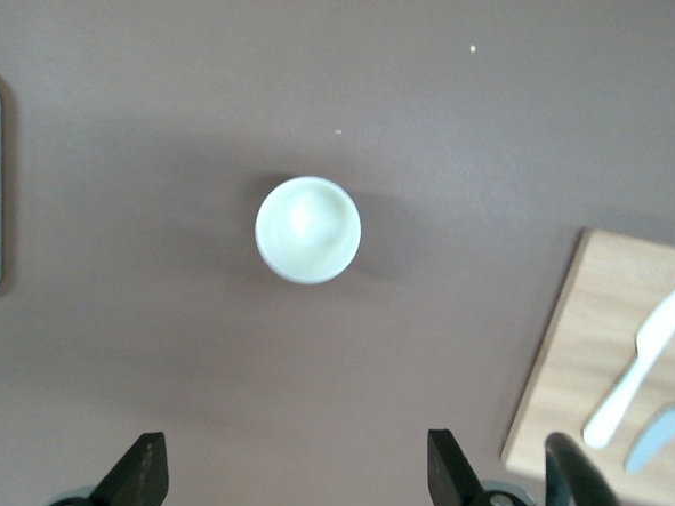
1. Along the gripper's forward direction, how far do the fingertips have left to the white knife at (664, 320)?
21.2 cm
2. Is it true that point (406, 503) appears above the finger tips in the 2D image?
No
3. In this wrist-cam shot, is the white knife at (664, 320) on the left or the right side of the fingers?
Right
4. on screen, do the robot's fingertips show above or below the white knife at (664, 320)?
Below
